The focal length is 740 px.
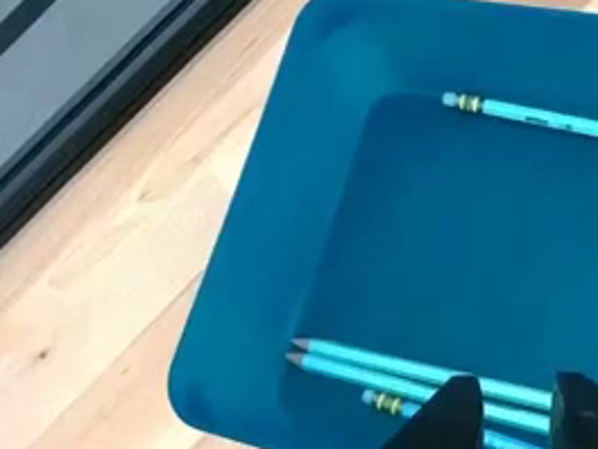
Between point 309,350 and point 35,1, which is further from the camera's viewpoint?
point 35,1

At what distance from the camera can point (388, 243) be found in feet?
1.112

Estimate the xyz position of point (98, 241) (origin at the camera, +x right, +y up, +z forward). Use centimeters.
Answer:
(-10.0, -1.0, 40.4)

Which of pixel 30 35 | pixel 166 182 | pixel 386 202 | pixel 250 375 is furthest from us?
pixel 30 35

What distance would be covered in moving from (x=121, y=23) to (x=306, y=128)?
4.874 feet

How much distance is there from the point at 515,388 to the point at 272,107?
152mm

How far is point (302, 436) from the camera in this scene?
0.988 ft

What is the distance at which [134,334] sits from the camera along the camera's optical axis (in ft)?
1.234

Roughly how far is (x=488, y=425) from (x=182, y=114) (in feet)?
0.756

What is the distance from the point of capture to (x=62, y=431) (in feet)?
1.225

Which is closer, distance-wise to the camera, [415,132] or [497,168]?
[497,168]

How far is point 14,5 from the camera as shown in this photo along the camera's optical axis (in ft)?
6.114

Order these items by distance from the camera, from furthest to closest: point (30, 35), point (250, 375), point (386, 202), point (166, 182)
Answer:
point (30, 35) > point (166, 182) > point (386, 202) > point (250, 375)

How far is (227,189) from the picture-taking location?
38.4 centimetres

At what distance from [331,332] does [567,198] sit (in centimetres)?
12.2

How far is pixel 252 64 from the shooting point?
0.406 metres

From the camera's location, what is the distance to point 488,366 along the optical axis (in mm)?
300

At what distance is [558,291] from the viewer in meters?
0.299

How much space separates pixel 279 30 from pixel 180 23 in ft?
0.173

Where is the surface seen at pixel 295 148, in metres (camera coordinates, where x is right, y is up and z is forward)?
(0.000, 0.032, 0.326)

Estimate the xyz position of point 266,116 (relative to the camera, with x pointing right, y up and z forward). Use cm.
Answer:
(-1.2, 4.3, 30.8)

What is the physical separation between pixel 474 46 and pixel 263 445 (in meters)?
0.182
